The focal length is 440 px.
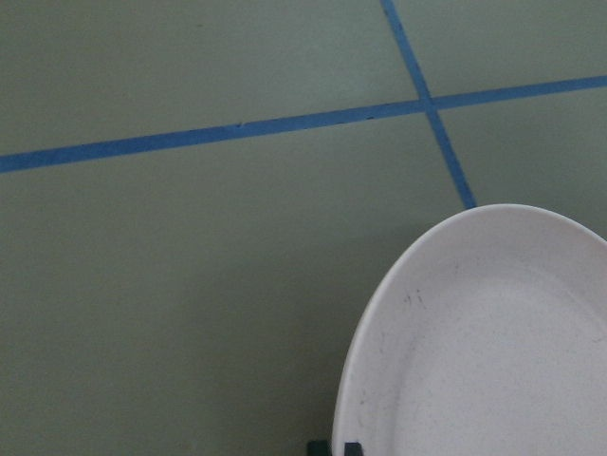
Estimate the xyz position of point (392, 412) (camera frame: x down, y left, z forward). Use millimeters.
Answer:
(81, -39, 196)

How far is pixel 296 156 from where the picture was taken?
0.890ft

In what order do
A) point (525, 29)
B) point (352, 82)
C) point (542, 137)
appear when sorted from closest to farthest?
point (352, 82) → point (542, 137) → point (525, 29)

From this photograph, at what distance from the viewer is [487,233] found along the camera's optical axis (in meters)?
0.220

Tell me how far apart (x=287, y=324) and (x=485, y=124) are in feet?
0.671

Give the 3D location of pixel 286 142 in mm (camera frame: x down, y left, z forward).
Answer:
(-55, 11, 273)

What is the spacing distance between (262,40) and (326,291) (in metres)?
0.174

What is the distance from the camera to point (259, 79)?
28.5 cm

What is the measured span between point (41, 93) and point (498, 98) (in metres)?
0.304

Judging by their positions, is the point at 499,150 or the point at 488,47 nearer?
the point at 499,150

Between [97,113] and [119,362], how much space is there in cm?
13.9

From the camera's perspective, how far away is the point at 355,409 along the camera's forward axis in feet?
0.576

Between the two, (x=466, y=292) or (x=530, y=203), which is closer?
(x=466, y=292)

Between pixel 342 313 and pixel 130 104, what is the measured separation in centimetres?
17.1

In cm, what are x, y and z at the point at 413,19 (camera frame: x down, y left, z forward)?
(-16.1, -8.3, 33.5)

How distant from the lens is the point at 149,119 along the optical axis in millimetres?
257

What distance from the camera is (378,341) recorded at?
0.624 ft

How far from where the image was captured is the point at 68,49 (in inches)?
10.26

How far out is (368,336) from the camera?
0.183m

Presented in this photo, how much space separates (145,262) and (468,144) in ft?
0.734

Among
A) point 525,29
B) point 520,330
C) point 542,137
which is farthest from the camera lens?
point 525,29

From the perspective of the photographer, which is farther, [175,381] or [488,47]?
[488,47]

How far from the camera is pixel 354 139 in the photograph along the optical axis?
0.286m
